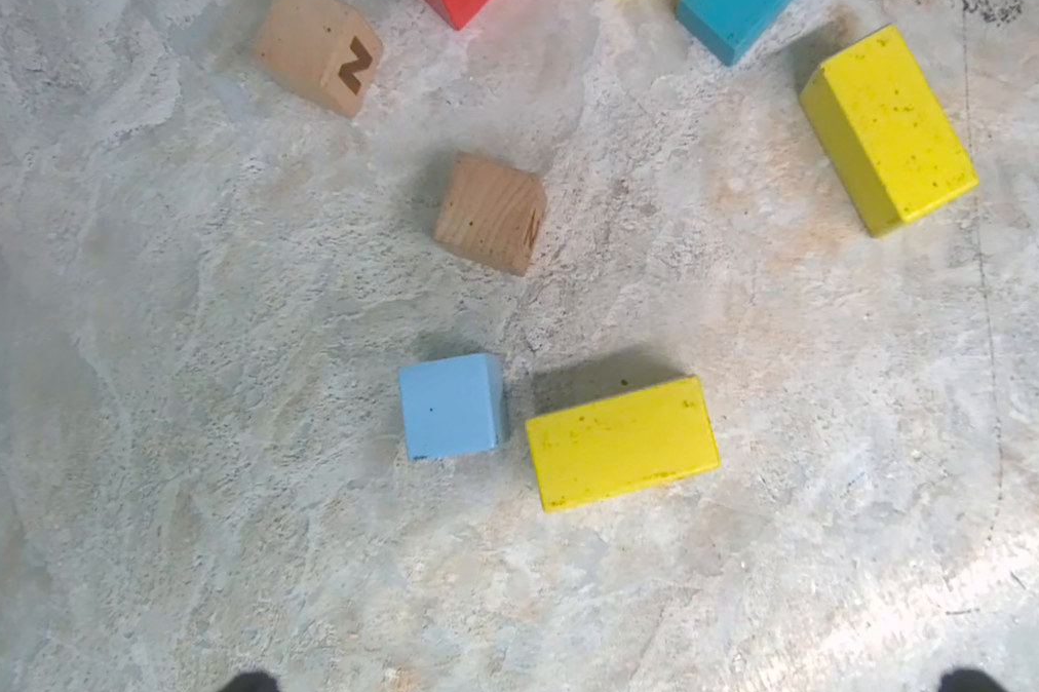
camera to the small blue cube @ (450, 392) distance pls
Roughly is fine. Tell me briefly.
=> The small blue cube @ (450, 392) has a depth from the camera of 22 cm.
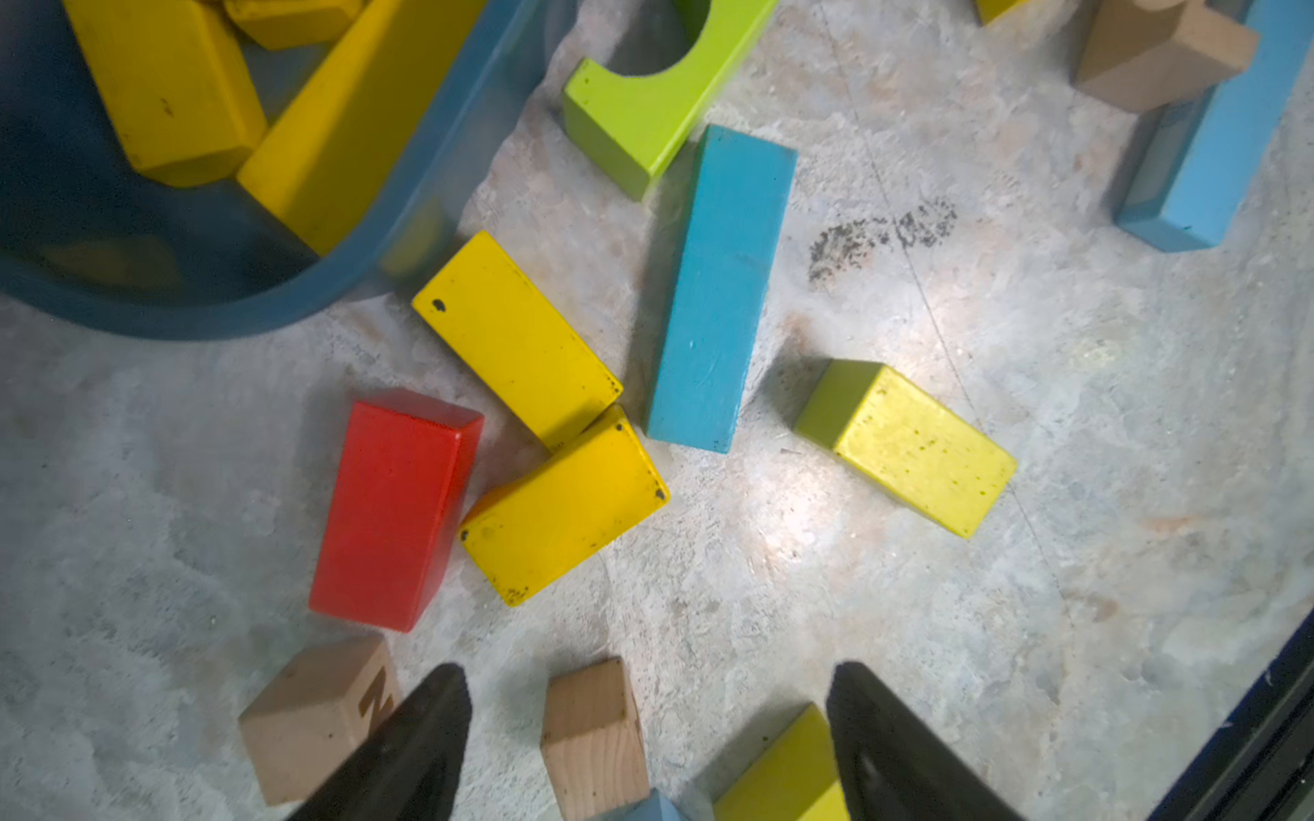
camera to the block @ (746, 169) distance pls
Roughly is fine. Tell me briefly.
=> The block @ (746, 169) has a depth from the camera of 14 cm.
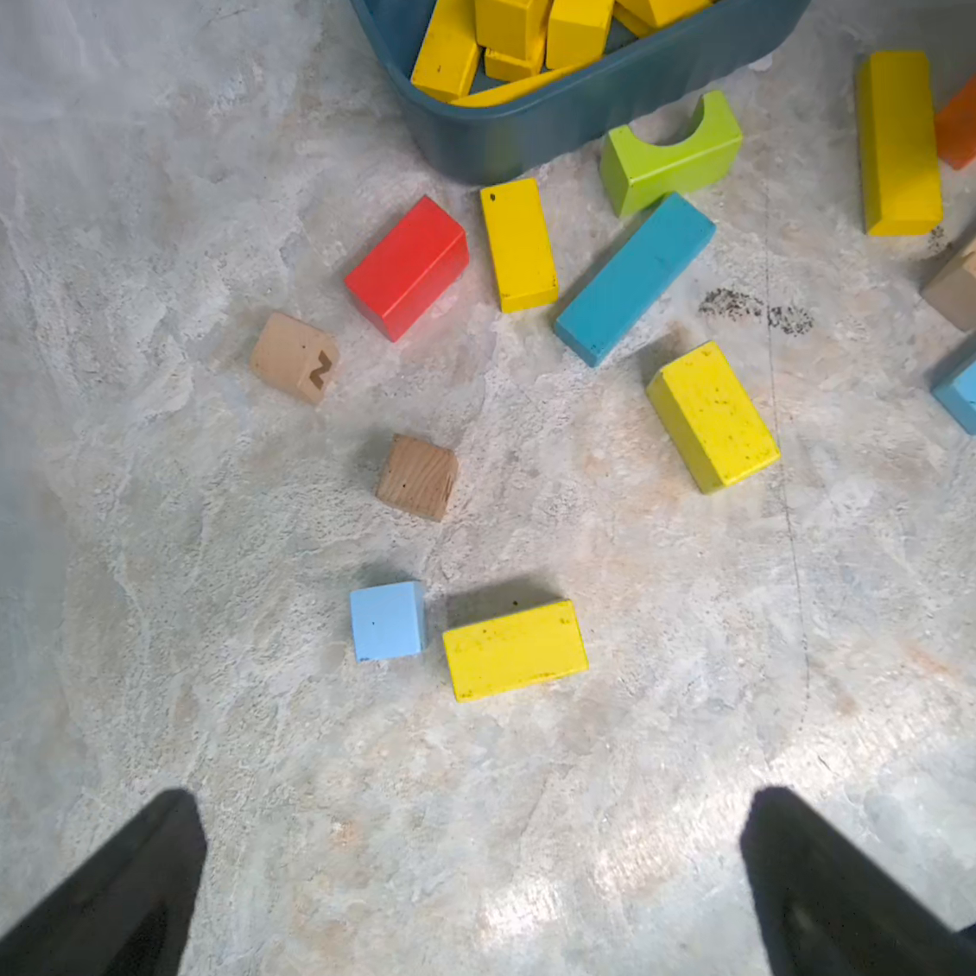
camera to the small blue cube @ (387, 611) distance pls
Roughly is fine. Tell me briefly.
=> The small blue cube @ (387, 611) has a depth from the camera of 25 cm.
